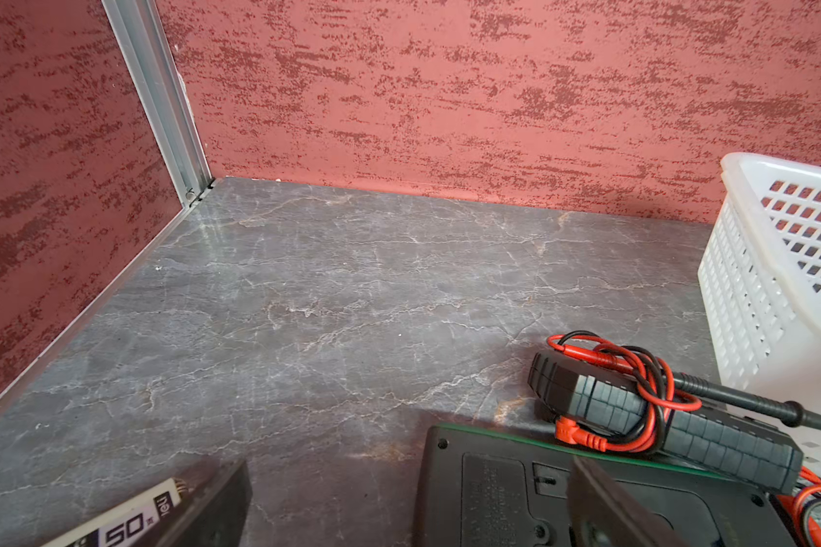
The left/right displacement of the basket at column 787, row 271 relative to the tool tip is 0.196 metres to the right.
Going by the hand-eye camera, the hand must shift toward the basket up.
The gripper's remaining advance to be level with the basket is 0.092 metres.
